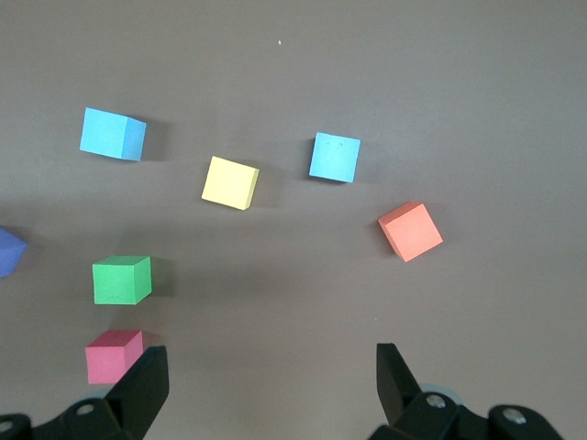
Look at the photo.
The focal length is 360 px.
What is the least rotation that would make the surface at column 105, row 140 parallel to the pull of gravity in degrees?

About 89°.

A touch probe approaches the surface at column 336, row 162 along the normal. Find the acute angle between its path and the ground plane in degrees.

About 88°.

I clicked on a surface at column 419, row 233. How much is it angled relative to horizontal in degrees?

About 3°.

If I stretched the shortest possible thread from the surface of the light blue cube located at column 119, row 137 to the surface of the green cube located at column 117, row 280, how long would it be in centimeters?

About 14.5 cm.

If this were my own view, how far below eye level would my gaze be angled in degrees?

About 83°.

